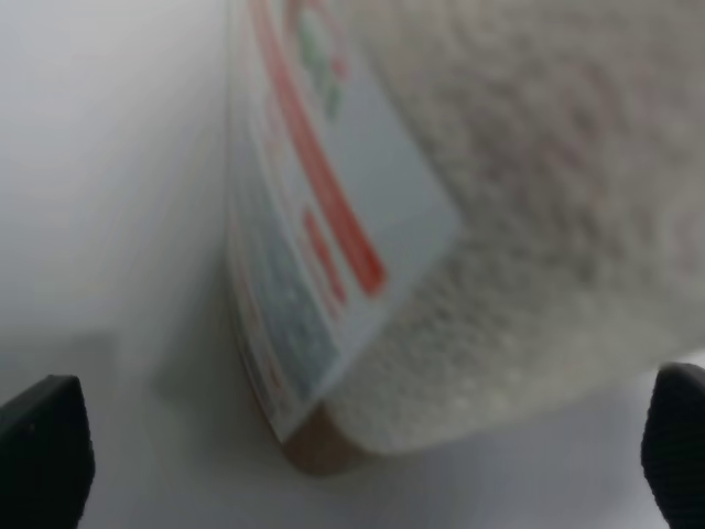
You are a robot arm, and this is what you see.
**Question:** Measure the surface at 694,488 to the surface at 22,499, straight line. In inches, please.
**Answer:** 4.1 inches

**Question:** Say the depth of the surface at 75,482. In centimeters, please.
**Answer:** 11.3 centimeters

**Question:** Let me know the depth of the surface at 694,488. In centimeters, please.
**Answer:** 10.7 centimeters

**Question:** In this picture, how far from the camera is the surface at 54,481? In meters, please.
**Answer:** 0.106 meters

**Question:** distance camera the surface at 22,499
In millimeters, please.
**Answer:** 96 millimeters

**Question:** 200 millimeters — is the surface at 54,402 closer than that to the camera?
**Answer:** yes

